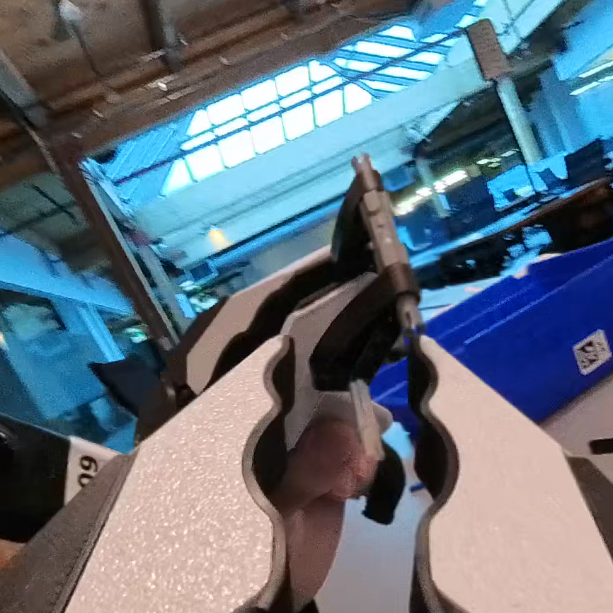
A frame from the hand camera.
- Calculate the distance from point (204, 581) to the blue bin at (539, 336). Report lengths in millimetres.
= 479
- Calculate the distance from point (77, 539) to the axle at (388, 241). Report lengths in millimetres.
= 87
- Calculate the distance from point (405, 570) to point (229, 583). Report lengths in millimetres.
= 337
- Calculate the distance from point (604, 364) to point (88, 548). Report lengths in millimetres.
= 550
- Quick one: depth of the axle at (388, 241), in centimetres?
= 13.1
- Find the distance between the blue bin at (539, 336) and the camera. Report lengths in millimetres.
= 494
